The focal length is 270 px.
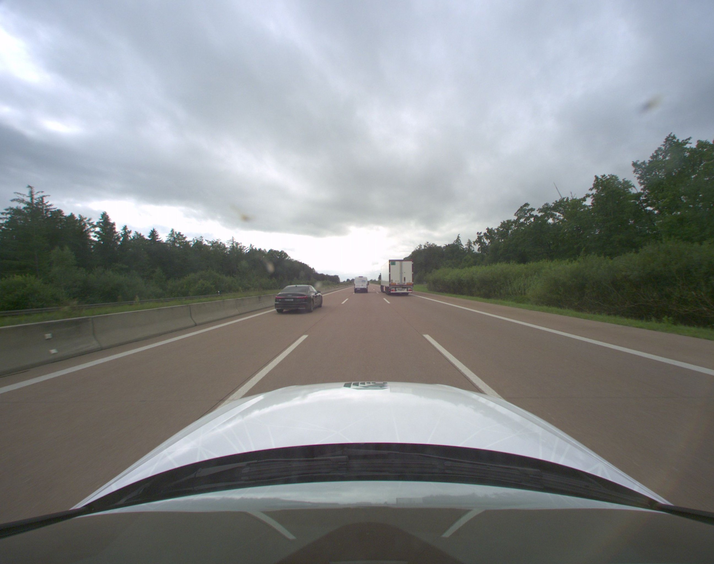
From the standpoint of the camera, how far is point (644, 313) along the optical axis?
40.8 feet

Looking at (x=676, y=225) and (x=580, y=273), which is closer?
(x=580, y=273)

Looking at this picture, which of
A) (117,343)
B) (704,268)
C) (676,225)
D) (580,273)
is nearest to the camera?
(117,343)

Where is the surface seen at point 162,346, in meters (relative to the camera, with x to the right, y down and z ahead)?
(-4.98, 1.63, 6.67)

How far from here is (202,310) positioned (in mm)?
10674

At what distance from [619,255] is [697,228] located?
2118 centimetres

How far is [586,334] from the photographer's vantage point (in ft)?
24.5

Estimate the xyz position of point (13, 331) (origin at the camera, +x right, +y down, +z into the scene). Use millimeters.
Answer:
(-6510, 946, 4986)

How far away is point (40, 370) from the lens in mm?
4908

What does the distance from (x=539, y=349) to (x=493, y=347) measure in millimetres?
926

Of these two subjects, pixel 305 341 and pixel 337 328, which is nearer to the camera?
pixel 305 341

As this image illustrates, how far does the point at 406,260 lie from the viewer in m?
27.8

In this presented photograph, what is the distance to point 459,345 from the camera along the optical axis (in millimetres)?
6322

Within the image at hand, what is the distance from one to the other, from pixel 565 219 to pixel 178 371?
59.6 metres

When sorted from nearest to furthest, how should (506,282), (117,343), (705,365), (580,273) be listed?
1. (705,365)
2. (117,343)
3. (580,273)
4. (506,282)

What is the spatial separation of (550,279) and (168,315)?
20595mm

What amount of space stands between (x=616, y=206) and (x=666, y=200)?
11.0 m

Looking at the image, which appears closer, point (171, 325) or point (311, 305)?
point (171, 325)

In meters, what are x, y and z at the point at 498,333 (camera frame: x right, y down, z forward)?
(3.95, 1.50, 7.73)

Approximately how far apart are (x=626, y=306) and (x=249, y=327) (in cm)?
1627

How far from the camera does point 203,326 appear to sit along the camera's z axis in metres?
9.66

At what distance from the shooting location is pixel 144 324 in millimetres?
7880

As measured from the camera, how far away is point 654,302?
38.3 ft
